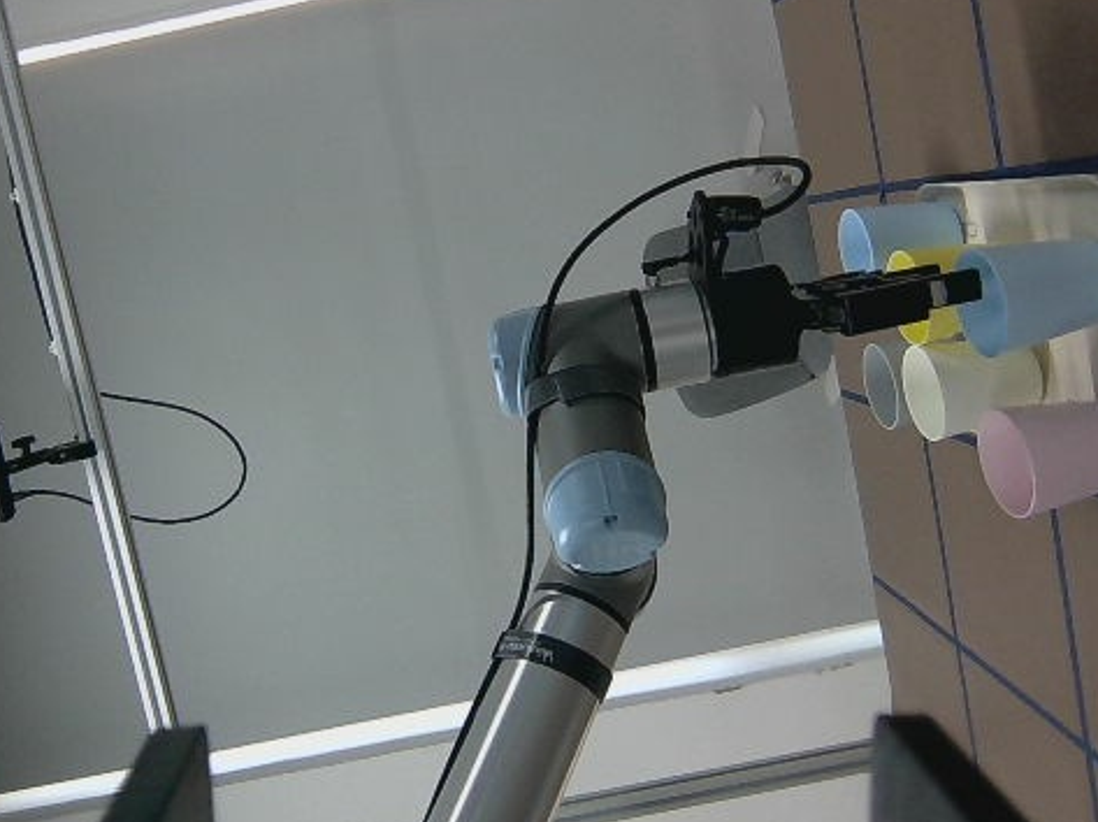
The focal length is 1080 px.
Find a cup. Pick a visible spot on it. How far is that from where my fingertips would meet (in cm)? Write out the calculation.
Where the fingertips would meet: pixel (534, 744), depth ≈ 16.0 cm
Cup: pixel (1050, 458), depth ≈ 70.7 cm
Ahead = object depth - fingertip depth = 70.7 - 16.0 = 54.7 cm
Right of the fingertips ≈ 37.8 cm
Down from the fingertips ≈ 1.0 cm
Straight-line distance = sqrt(ahead^2 + right^2 + down^2) = sqrt(54.7^2 + 37.8^2 + 1.0^2) = 66.5 cm
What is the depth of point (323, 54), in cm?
250.1
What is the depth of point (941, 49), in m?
0.89
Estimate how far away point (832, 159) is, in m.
1.19
